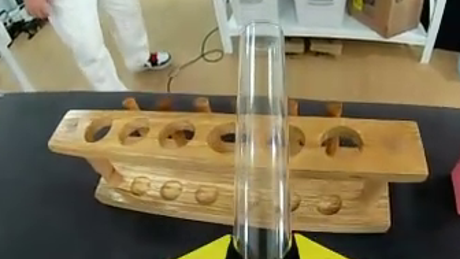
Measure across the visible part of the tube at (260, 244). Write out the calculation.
True size ~ 2.0 cm
Edges: (234, 244), (289, 244)
Size in the image = 289 - 234 = 55 px
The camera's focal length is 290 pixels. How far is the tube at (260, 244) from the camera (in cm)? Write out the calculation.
Depth = focal length * true size / size in the image = 290 * 2.0 / 55 = 10.5 cm
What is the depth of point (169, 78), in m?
1.58
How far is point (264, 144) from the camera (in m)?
0.11
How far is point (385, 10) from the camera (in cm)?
123.3
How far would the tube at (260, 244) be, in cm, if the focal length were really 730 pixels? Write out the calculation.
Depth = focal length * true size / size in the image = 730 * 2.0 / 55 = 26.5 cm
